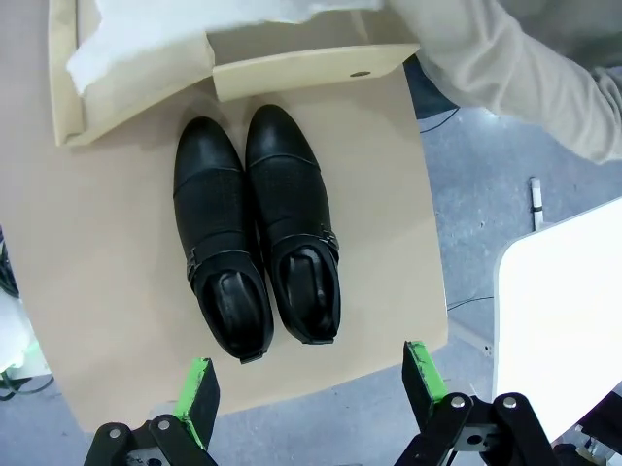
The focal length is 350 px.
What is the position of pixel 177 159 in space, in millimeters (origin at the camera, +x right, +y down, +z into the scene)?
(-147, -91, 368)

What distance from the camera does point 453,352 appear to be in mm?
1556

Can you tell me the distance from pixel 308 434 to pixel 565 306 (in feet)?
4.256

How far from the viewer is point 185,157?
14.25 inches

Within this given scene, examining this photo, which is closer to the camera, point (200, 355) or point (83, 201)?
point (83, 201)

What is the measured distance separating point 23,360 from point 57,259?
317 mm

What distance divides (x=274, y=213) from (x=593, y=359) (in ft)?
2.695

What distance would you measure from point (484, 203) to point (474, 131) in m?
0.331

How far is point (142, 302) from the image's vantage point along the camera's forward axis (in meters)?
0.412

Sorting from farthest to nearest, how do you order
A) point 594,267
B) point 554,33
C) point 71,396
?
point 594,267, point 71,396, point 554,33

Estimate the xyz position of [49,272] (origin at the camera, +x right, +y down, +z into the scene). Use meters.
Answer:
(-0.350, 0.042, 0.383)

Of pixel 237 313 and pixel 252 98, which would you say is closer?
pixel 237 313

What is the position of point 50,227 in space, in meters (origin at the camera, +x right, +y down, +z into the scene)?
(-0.341, -0.018, 0.376)

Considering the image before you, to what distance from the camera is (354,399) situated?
1.481 meters

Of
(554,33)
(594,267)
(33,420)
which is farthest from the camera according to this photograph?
(33,420)

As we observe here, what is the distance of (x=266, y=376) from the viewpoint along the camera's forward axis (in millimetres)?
454

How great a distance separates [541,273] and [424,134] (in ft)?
3.250

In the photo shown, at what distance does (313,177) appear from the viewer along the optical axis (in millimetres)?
386

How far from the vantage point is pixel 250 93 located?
38.7 centimetres

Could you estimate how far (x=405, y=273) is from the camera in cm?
46.9

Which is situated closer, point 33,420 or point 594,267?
point 594,267

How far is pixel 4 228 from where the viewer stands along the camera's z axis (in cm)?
36.1

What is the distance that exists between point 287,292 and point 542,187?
1.737 m
